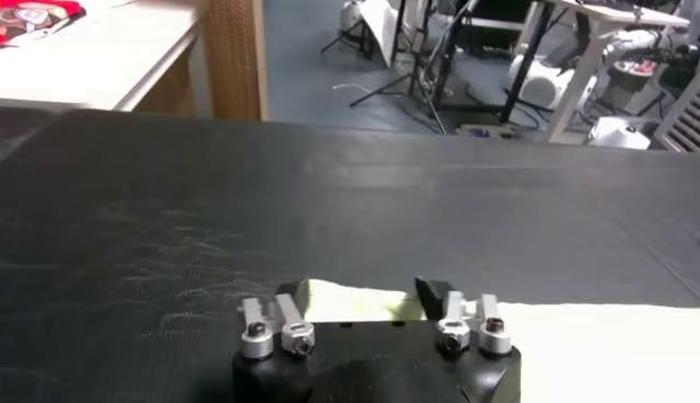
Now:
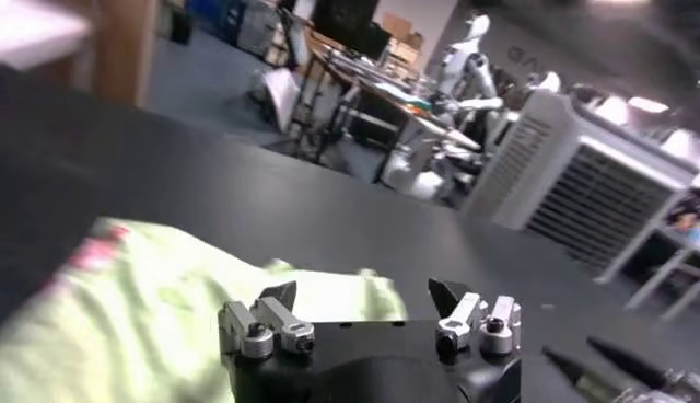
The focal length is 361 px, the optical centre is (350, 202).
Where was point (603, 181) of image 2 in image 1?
out of view
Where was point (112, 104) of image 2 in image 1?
[261, 126]
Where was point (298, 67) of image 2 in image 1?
out of view
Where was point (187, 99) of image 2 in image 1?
[287, 56]
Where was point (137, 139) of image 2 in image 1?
[317, 183]
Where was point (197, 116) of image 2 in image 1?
[301, 73]
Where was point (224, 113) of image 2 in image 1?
[325, 61]
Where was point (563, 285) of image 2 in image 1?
out of view
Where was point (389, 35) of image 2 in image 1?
out of view
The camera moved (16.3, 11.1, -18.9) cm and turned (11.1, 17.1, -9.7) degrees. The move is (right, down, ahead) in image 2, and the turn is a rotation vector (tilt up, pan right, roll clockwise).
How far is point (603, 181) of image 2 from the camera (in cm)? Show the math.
Same point in image 1: out of view, so can't triangulate
Estimated depth ~ 126.8 cm
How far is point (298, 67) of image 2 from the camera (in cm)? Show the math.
Same point in image 1: out of view, so can't triangulate
Estimated depth ~ 374.4 cm
